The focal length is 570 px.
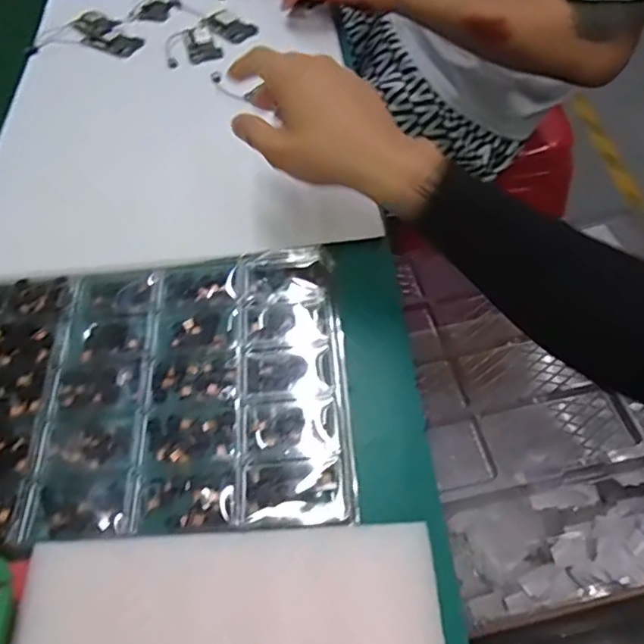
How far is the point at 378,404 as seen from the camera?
0.383m

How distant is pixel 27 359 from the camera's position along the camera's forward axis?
0.409 metres

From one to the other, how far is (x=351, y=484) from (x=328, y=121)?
0.230 metres

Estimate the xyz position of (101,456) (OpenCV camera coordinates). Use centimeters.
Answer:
(-14.4, 8.8, 37.3)

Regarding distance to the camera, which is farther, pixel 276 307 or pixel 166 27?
pixel 166 27

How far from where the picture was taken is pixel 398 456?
1.183 ft

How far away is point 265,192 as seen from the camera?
0.515 m

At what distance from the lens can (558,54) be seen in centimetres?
59.9

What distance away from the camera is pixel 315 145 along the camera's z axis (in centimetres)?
37.4

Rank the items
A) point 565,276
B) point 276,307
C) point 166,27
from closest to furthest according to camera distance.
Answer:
point 565,276
point 276,307
point 166,27

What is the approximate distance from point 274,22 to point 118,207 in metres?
0.337

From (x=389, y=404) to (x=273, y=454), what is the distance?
0.084 metres

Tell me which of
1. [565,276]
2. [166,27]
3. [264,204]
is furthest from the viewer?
[166,27]

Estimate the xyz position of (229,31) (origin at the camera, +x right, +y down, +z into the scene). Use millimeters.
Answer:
(-109, -344, 678)

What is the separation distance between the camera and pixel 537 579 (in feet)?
2.598

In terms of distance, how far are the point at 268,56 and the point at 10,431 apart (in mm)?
311

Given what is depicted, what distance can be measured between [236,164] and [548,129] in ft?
2.119

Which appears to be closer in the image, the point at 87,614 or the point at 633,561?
the point at 87,614

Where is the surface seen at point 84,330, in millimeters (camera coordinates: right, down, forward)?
(-179, 7, 431)

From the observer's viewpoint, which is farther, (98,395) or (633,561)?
(633,561)

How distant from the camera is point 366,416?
1.239 ft

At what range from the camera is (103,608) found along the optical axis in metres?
0.305

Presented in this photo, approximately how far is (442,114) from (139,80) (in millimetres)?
439
